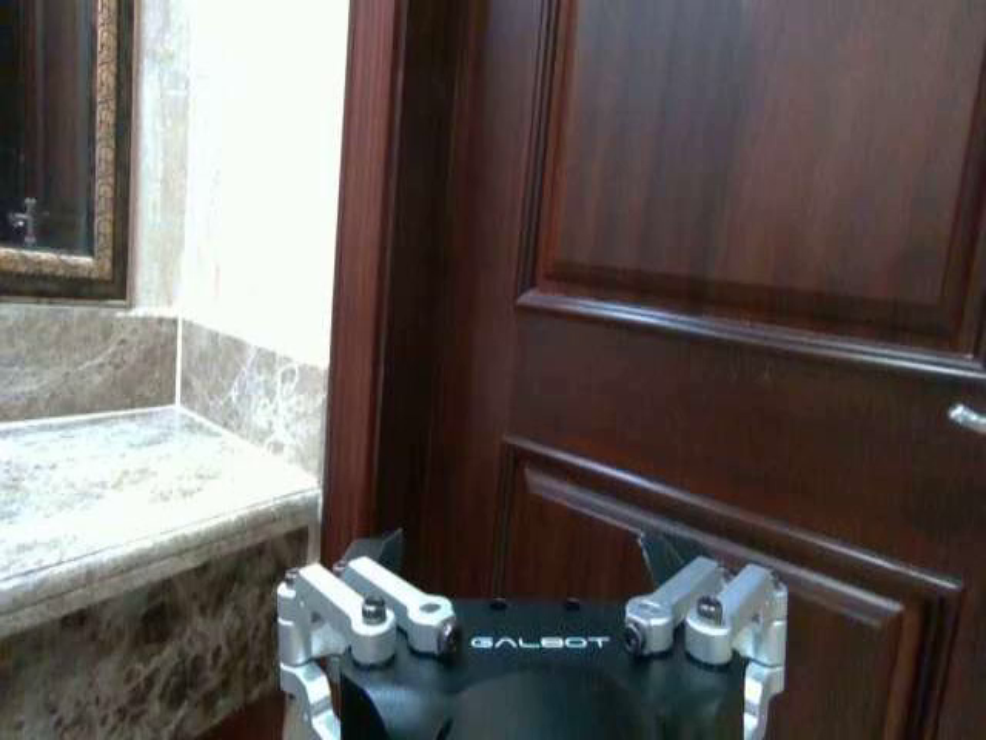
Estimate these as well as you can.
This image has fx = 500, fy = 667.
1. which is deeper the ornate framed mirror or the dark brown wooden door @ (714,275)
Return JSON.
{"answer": "ornate framed mirror"}
